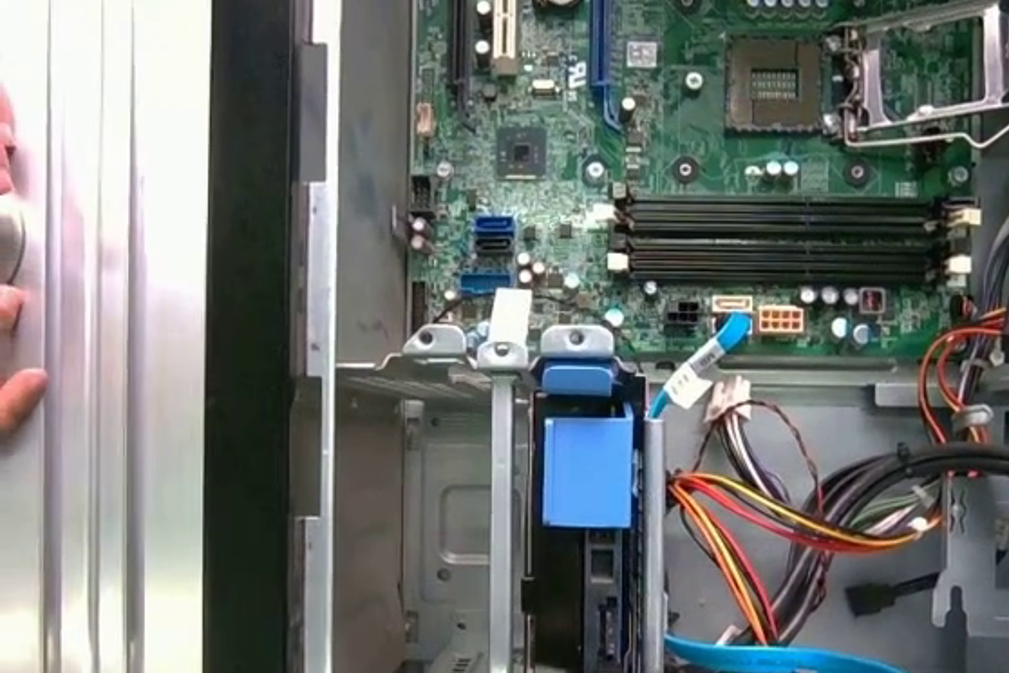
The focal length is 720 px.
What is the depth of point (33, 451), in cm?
33.5
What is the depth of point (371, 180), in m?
0.268
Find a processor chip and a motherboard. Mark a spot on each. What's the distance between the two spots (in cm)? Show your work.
Processor chip: at (773, 73), depth ≈ 31.0 cm
Motherboard: at (633, 156), depth ≈ 31.0 cm
Gap in the image plane ≈ 7.1 cm
Depth gap = 31.0 - 31.0 = 0.0 cm
Distance = √(gap in the image plane² + depth gap²) = √(7.1² + 0.0²) = 7.1 cm
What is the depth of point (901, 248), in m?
0.302
